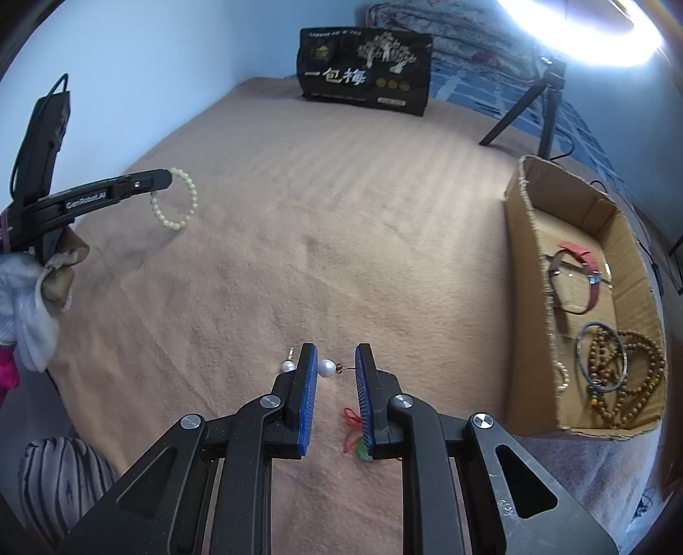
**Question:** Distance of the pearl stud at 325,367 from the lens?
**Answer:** 11.6 centimeters

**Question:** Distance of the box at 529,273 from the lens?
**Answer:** 15.2 centimeters

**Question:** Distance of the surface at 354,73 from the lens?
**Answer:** 33.9 centimeters

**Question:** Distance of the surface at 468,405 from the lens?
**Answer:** 14.9 centimeters

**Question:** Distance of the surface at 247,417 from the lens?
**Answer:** 7.0 centimeters

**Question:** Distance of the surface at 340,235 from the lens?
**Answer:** 23.0 centimeters

